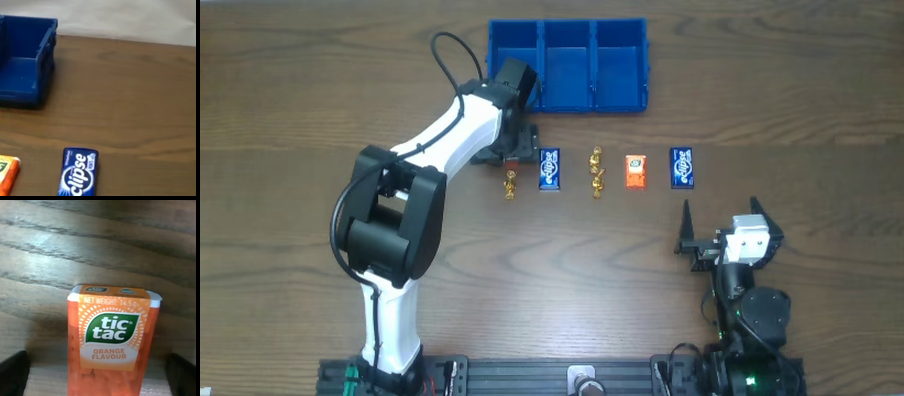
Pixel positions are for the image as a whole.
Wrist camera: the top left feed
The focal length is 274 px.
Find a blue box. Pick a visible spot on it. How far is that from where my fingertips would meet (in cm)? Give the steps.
Where the fingertips would meet: at (100, 157), depth ≈ 9.9 cm
Blue box: at (76, 181), depth ≈ 26.2 cm
Ahead = object depth - fingertip depth = 26.2 - 9.9 = 16.3 cm
Right of the fingertips ≈ -2.2 cm
Down from the fingertips ≈ 7.3 cm
Straight-line distance = √(ahead² + right² + down²) = √(16.3² + (-2.2)² + 7.3²) = 18.0 cm
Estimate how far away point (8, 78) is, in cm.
43.8
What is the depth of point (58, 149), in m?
0.33
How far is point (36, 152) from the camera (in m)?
0.32
